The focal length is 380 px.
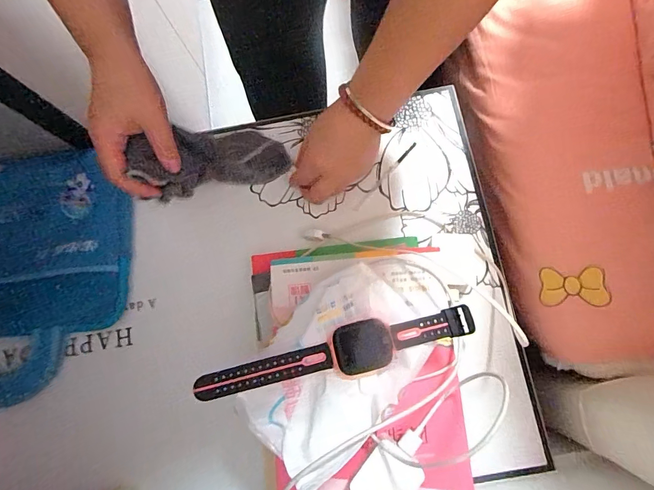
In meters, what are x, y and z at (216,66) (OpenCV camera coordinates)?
(-0.316, -0.516, 1.102)

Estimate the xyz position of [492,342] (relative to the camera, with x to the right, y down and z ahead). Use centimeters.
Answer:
(17.9, 10.6, 39.7)

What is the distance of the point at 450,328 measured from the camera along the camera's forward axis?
0.306 m

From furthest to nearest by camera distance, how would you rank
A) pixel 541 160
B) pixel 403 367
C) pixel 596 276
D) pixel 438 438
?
pixel 541 160 → pixel 596 276 → pixel 438 438 → pixel 403 367

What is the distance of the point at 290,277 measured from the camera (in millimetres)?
373

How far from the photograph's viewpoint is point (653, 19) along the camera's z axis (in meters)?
0.438

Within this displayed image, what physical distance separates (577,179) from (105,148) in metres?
0.489

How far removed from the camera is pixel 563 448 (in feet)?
1.196

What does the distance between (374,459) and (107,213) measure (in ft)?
1.289

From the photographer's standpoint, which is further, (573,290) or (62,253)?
(62,253)

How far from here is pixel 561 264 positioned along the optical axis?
1.336 ft

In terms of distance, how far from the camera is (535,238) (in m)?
0.426

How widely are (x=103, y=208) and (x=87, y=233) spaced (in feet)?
0.110

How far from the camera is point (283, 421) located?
0.934ft

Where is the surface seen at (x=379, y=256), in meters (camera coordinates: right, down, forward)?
(0.052, 0.012, 0.369)

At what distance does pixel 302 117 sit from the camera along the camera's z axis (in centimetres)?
47.5

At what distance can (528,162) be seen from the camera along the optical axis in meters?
0.444

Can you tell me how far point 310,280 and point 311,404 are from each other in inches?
4.67

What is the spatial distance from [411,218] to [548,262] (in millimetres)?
162

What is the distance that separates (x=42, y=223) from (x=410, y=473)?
475mm

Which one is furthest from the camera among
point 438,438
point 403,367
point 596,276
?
point 596,276

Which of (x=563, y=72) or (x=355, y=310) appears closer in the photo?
(x=355, y=310)

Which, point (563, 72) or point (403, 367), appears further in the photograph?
point (563, 72)
